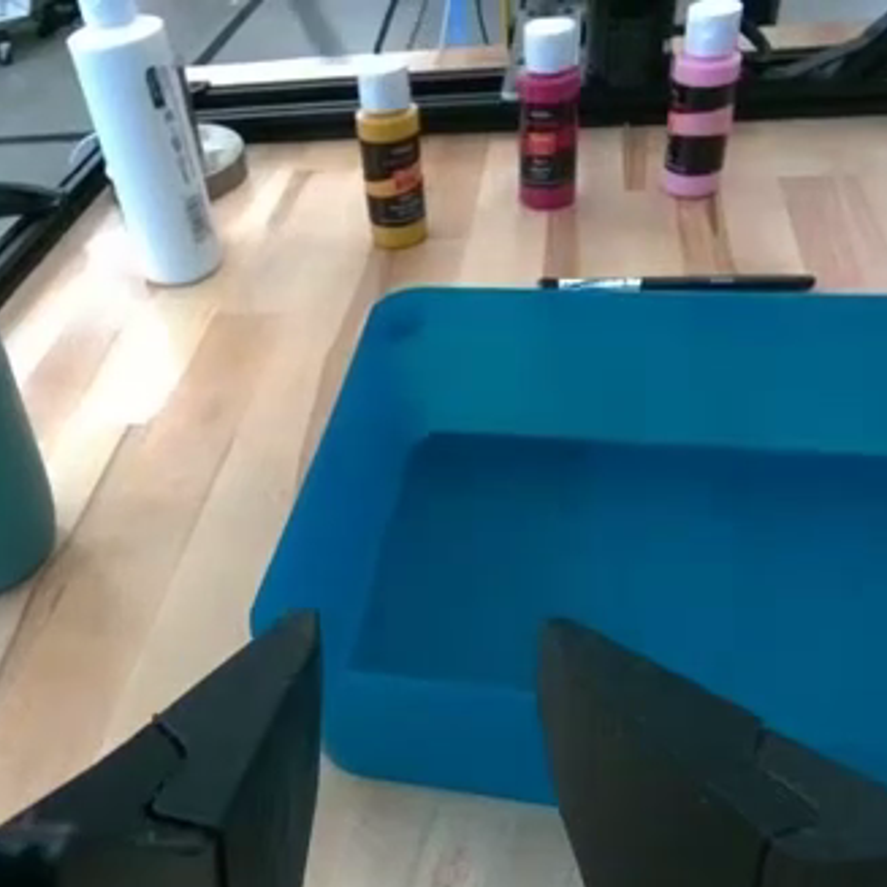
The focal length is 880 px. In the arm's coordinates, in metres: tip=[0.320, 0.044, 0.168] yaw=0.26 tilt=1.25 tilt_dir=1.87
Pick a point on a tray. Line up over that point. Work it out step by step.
Tray: at (750, 543)
Where the gripper would land: below the image
Error right in the image ≈ 0.121 m
Error up in the image ≈ 0.167 m
Image right, in the arm's axes = (cos(yaw), sin(yaw)) = (cos(0.26), sin(0.26)) = (0.966, 0.257)
Image up, in the arm's axes = (-sin(yaw), cos(yaw)) = (-0.257, 0.966)
Move = error right * image right + error up * image up = 0.121 * (0.966, 0.257) + 0.167 * (-0.257, 0.966) = (0.074, 0.192) m
New position = tip + move = (0.320, 0.044) + (0.074, 0.192) = (0.394, 0.236) m
Distance to move = sqrt(0.074^2 + 0.192^2) = 0.206 m
Lined up before the move (within 0.02 m)? 0.206 >= 0.02, so no
